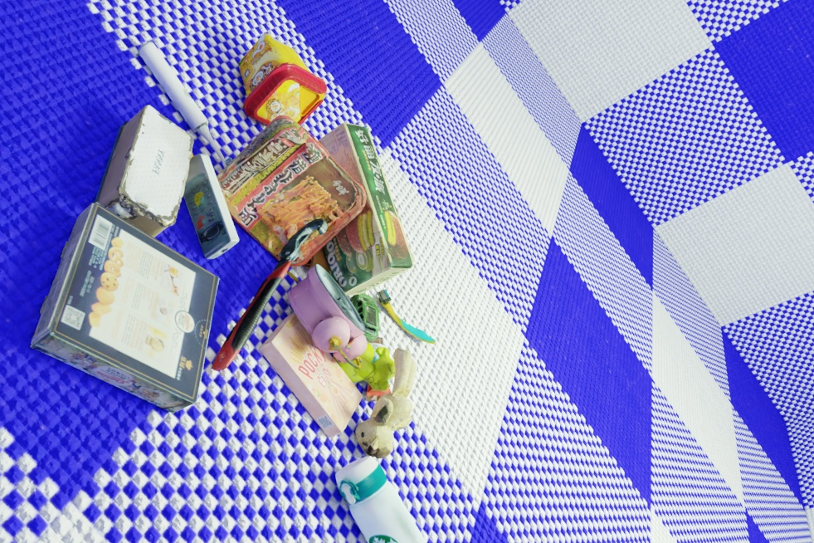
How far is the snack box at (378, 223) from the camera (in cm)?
115.3
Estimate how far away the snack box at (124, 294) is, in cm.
84.4
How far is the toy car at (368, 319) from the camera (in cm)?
116.6
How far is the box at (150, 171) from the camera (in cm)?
95.4
